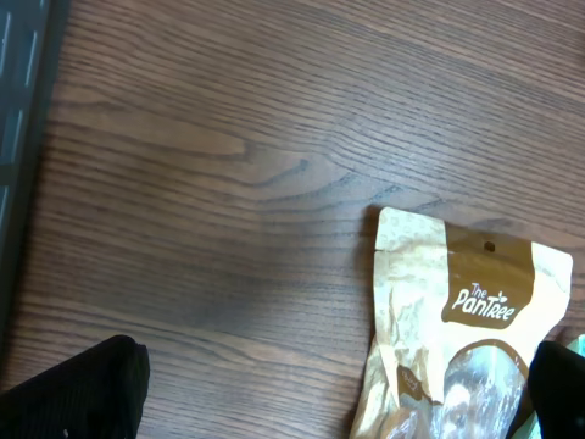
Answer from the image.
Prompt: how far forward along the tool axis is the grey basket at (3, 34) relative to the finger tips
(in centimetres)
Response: The approach-axis offset between the TCP and the grey basket at (3, 34) is 10.3 centimetres.

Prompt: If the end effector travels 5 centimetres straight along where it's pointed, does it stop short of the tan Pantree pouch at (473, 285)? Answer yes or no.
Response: Yes.

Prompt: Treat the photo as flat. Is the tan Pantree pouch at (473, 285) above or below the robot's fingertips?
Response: The tan Pantree pouch at (473, 285) appears above the robot's fingertips in the photo.

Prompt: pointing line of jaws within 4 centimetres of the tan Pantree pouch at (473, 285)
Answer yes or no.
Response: No.

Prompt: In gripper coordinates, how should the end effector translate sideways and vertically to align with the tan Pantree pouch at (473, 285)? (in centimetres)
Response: To center the tan Pantree pouch at (473, 285) on the tool axis, the gripper moves 8.4 centimetres right and 6.6 centimetres down.

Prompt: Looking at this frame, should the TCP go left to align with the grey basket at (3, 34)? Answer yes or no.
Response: Yes.

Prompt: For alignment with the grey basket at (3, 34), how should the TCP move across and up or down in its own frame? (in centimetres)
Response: The alignment correction needed for the grey basket at (3, 34) in the tool frame is 13.2 centimetres left and 7.0 centimetres up.

